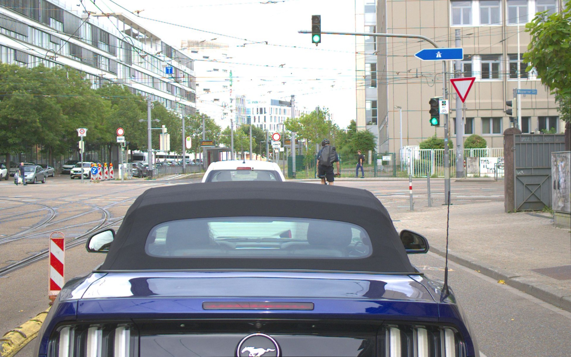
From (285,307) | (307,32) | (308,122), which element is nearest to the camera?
(285,307)

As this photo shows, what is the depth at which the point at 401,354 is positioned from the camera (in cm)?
372

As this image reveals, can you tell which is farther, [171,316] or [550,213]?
[550,213]

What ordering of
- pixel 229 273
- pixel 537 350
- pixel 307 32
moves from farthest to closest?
pixel 307 32
pixel 537 350
pixel 229 273

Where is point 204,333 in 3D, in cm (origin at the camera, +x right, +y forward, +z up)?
(-28, 363, -56)

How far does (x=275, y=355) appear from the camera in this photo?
3.57 metres

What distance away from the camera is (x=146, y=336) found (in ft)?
11.8

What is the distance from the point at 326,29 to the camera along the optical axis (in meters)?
29.4

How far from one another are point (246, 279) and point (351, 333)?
644mm

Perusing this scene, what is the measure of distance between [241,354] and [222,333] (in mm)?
171

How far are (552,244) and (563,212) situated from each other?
326 cm

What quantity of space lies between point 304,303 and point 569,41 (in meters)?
23.6

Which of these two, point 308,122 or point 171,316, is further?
point 308,122

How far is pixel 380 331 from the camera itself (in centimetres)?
362

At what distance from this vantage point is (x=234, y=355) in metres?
3.56

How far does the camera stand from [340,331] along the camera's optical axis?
3.58 m

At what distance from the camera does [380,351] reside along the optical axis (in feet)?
12.0

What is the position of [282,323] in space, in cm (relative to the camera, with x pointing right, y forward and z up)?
(0, 361, -52)

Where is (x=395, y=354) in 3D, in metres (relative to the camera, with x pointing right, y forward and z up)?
(0.40, 3.63, -0.64)

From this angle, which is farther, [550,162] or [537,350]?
[550,162]

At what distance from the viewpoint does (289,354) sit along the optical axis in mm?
3694

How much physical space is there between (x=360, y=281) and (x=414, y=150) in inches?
2988

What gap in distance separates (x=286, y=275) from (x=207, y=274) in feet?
1.06
